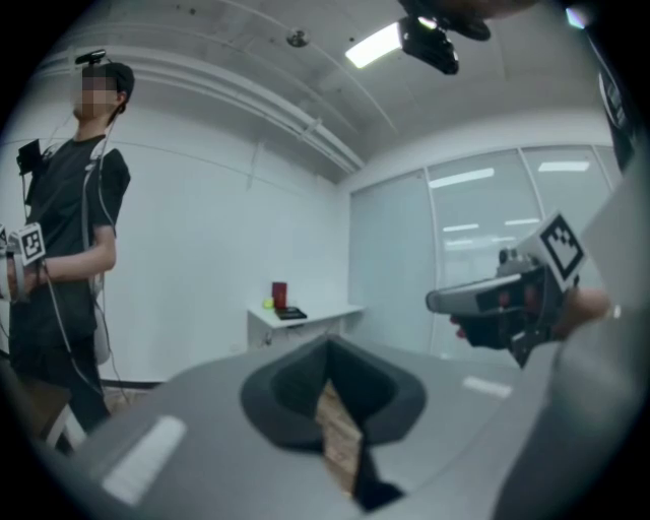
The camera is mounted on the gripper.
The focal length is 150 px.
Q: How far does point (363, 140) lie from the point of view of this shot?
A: 2.08 m.
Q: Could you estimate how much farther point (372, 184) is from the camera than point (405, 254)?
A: 0.34 m.
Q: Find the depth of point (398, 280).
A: 1.58 m.
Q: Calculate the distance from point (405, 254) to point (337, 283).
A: 1.02 m.
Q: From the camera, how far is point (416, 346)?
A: 1.34 m.
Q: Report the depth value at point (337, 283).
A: 2.17 m.
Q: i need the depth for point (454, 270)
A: 1.19 m.
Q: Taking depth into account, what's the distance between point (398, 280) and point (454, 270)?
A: 0.58 m.
